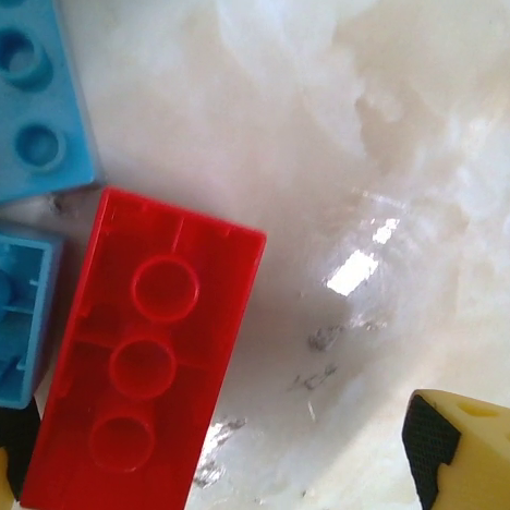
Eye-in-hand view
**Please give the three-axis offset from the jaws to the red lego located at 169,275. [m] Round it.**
left: 0.01 m; up: 0.03 m; forward: 0.00 m

